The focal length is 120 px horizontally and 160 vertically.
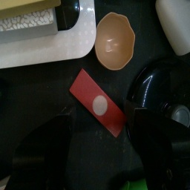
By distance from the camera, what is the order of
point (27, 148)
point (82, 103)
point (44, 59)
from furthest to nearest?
1. point (82, 103)
2. point (44, 59)
3. point (27, 148)

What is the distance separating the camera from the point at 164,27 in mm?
144

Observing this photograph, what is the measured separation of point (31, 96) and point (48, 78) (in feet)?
0.080

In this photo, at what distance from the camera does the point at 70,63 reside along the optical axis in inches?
5.50

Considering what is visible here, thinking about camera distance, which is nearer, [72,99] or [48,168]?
[48,168]

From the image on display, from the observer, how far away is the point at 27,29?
83mm

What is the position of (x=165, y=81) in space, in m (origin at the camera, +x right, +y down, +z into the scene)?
(0.090, -0.012, 0.148)

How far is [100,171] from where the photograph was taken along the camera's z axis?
0.523 ft

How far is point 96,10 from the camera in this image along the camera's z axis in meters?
0.139

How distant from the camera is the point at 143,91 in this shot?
0.480ft

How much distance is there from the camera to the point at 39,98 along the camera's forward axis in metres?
0.137

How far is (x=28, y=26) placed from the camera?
0.266 ft

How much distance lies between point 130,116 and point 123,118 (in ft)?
0.051

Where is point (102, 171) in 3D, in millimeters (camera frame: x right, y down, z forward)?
(10, 79, 160)

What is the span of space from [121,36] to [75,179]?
146mm

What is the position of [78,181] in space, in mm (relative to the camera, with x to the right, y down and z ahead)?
(-22, 88, 155)

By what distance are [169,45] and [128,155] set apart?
0.420 ft

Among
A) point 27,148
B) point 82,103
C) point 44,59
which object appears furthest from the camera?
point 82,103

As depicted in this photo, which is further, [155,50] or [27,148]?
[155,50]

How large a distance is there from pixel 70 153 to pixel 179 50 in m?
0.168

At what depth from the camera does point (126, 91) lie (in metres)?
0.155

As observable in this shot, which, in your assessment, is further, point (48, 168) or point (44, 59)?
point (44, 59)

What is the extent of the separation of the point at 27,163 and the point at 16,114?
84 millimetres
